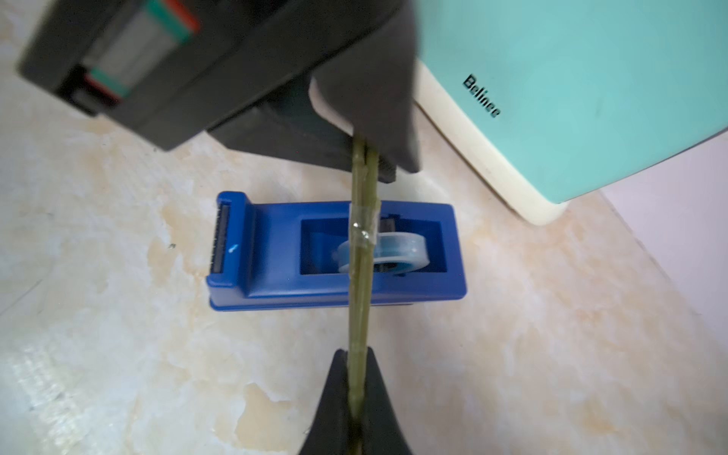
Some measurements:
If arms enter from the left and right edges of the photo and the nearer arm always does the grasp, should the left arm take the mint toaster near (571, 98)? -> No
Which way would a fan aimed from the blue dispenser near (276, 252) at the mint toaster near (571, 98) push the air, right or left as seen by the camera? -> Right
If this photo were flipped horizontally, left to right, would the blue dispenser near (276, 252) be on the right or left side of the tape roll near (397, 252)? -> Right
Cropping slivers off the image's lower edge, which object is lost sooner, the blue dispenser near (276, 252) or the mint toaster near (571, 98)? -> The blue dispenser
